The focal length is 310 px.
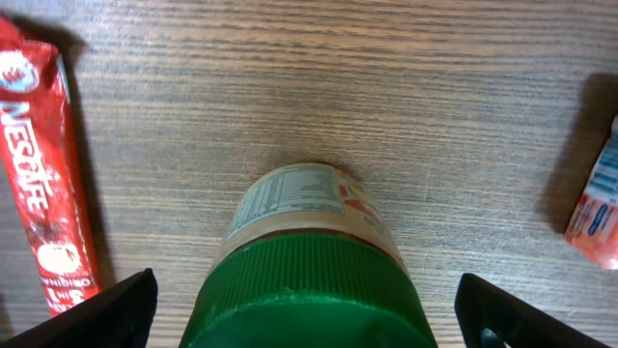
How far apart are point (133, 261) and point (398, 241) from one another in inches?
5.30

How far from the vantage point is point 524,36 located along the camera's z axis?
121 mm

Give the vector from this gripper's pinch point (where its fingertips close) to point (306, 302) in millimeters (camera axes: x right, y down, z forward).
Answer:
(0, -9, -33)

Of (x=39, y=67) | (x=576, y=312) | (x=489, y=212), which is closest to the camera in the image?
(x=39, y=67)

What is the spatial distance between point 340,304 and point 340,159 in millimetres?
85

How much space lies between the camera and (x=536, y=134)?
0.135m

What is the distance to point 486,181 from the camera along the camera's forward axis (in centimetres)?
14.3

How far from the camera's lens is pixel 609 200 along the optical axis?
0.422 feet

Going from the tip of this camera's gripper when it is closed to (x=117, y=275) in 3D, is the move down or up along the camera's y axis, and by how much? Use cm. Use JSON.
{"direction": "down", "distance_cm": 1.9}

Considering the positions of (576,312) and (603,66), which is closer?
(603,66)

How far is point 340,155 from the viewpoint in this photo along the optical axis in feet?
0.456

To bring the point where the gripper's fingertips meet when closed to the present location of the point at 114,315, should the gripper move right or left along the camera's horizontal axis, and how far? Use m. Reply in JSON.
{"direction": "left", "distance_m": 0.046}

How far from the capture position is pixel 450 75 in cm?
12.7

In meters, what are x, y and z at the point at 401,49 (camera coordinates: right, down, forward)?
(0.038, -0.049, 0.123)

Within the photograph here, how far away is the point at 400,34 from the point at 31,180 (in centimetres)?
16.4

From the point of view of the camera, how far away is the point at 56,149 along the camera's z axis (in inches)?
5.10

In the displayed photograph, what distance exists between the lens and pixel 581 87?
0.420ft

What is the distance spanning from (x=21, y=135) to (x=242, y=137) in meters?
0.087

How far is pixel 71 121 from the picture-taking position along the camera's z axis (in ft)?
0.433

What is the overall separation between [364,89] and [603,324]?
0.618 ft

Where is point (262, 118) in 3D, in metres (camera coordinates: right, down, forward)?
(-0.019, -0.023, 0.134)

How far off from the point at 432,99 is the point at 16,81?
6.44 inches

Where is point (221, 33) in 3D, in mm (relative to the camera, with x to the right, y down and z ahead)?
(-33, -55, 122)

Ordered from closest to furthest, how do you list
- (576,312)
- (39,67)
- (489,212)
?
(39,67) → (489,212) → (576,312)

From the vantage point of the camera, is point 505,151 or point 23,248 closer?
point 505,151

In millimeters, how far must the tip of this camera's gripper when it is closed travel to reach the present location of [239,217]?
32
